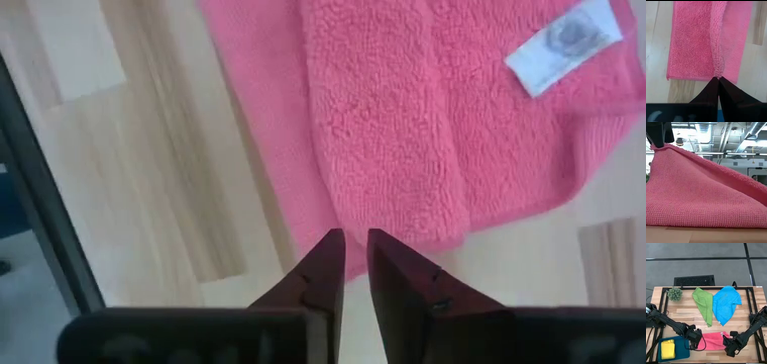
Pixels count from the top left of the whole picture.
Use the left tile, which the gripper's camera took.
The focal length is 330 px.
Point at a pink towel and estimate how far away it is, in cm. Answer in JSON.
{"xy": [403, 120], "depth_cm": 13.8}
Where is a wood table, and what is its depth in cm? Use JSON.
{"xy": [132, 173], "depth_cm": 15.4}
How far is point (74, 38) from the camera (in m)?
0.14
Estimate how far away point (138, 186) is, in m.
0.15
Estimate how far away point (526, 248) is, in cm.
14.6
